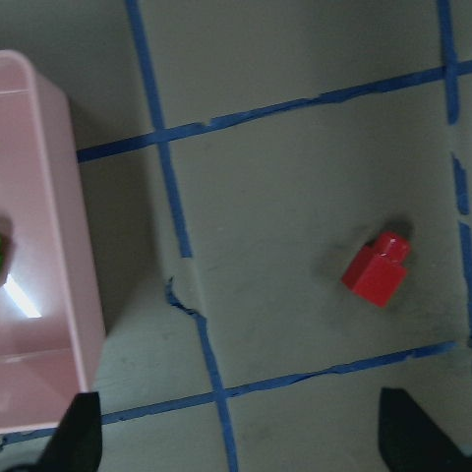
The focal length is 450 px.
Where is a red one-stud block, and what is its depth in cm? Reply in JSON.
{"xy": [375, 272], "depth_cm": 36.9}
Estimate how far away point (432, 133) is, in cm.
37.5
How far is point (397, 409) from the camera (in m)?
0.132
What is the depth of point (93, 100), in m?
0.364
